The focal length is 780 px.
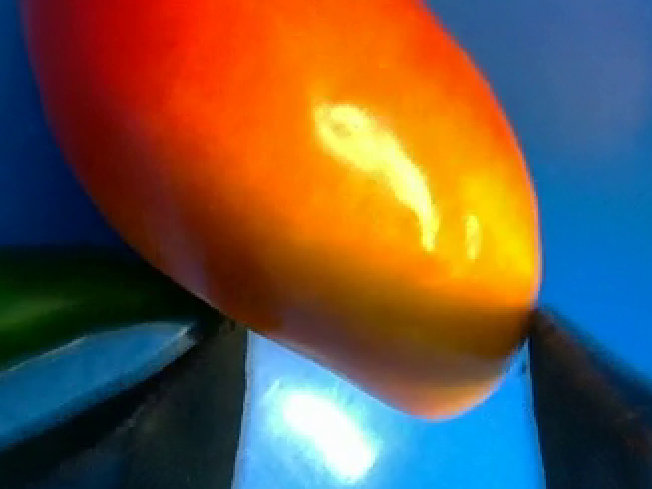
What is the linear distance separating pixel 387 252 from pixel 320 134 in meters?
0.020

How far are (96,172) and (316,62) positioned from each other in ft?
0.125

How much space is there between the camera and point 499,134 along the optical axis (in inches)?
4.79

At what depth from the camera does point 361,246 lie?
11.4 cm

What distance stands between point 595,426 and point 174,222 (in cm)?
6.6

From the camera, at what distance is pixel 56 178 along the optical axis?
5.74 inches

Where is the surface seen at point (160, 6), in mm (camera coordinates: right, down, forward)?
(-22, -32, 106)

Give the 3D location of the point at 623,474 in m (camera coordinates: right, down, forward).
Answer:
(0.031, 0.024, 0.079)

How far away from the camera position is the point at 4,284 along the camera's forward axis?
13.3 centimetres

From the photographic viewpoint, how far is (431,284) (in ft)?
0.388

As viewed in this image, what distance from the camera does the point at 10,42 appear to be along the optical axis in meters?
0.137

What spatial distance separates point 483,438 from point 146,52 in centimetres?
15.0

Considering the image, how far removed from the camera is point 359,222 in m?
0.113

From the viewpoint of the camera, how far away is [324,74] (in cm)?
10.8

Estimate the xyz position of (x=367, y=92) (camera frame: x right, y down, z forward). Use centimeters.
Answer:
(0.6, -2.2, 11.1)

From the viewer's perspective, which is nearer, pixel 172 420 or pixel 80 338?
pixel 172 420

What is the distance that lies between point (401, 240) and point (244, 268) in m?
0.024

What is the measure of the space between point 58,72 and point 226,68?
0.085ft

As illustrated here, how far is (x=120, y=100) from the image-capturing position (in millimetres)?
110
